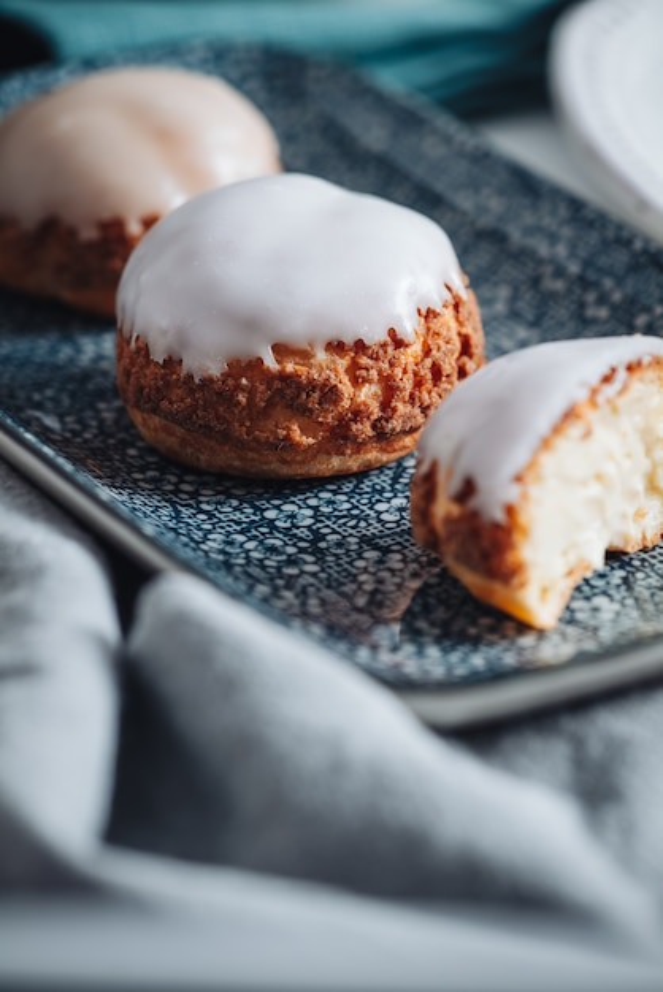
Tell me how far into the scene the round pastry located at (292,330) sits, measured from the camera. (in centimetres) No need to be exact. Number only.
42

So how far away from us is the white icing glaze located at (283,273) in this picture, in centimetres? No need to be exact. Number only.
42

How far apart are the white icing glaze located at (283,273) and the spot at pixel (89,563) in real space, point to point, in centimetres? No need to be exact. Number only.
7

